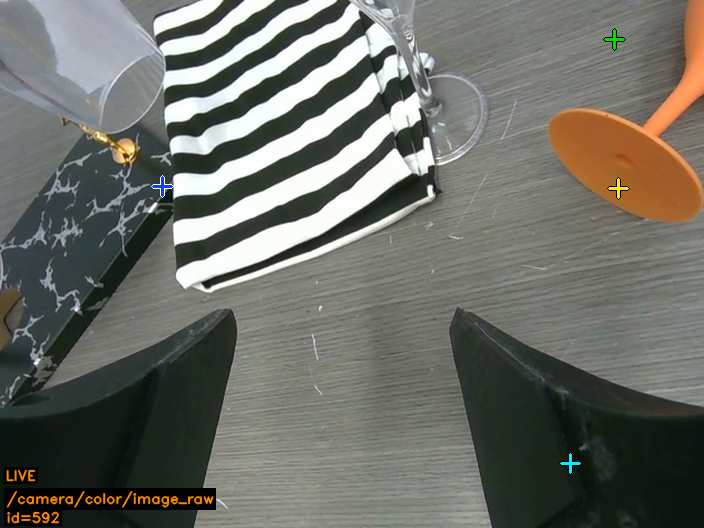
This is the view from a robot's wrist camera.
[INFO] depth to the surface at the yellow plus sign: 21.9 centimeters
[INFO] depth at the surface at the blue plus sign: 34.4 centimeters
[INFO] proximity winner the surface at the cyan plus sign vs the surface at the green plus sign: The surface at the cyan plus sign
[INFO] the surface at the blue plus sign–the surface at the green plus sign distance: 32.5 centimeters
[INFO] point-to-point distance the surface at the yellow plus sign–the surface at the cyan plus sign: 19.1 centimeters
